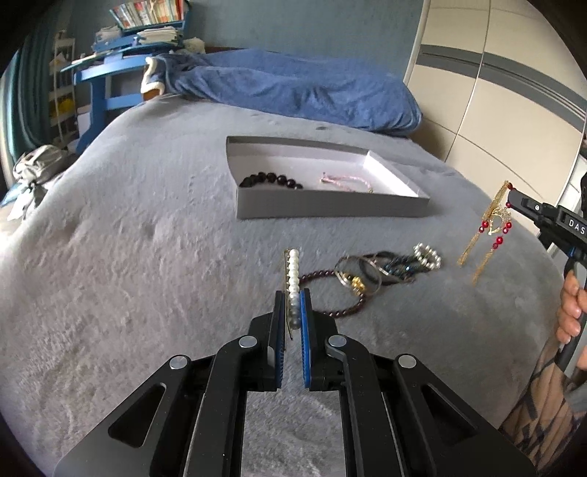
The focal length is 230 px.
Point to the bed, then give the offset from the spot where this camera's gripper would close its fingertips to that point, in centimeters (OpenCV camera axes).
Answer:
(128,257), offset (-14.4, -2.2, 2.9)

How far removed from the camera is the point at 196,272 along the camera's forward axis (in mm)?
168

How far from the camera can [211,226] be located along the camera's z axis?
21.2cm

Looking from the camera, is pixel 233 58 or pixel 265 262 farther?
pixel 233 58

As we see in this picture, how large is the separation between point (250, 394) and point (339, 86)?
1.229 m

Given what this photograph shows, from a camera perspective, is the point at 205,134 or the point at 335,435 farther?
the point at 205,134

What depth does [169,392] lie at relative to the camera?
50mm

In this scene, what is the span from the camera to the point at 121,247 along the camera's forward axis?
16.5 cm

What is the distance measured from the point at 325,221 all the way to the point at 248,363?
8.03 inches

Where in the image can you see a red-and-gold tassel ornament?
(492, 229)

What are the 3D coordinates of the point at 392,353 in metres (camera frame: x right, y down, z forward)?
(0.072, 0.082, 0.142)

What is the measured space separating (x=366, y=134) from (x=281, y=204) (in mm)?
789

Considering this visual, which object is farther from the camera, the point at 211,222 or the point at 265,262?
the point at 211,222

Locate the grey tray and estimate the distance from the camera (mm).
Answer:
(330, 211), 258 mm

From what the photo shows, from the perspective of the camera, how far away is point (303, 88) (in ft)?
2.825

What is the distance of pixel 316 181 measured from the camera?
33.5 cm

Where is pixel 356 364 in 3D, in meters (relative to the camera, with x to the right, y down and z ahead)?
(0.021, 0.040, 0.065)

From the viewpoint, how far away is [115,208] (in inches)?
7.75

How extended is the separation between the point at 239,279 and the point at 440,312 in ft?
0.624

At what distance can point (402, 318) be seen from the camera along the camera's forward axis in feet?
0.554
